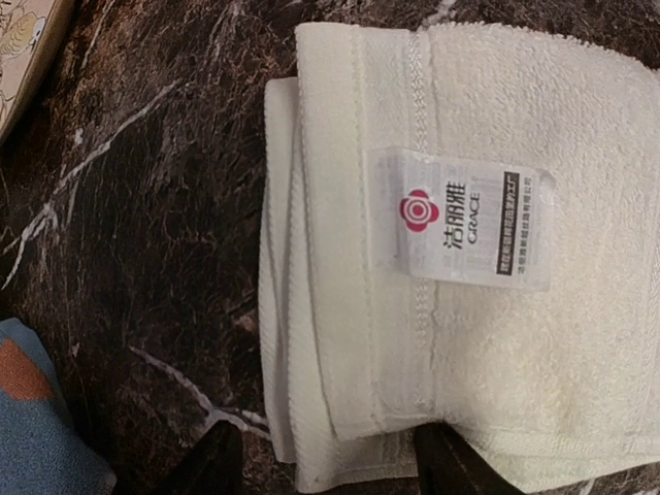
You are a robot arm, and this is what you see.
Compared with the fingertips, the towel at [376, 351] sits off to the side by 0.013 m to the right.
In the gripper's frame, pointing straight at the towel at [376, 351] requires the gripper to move up.
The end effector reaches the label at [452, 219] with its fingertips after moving 0.033 m to the right, 0.057 m up and 0.025 m forward.
